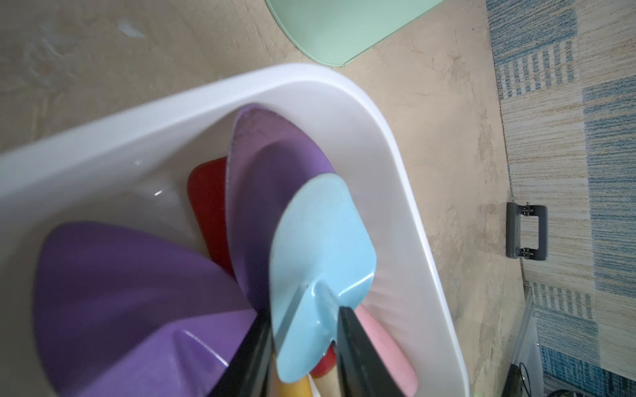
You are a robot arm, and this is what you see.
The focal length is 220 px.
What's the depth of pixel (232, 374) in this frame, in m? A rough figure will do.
0.06 m
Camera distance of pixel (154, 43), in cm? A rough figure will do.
10 cm
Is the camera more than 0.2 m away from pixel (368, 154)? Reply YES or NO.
NO
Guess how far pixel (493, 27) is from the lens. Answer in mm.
448 mm
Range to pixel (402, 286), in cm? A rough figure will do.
14 cm
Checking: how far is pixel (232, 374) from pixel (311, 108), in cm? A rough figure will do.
9 cm
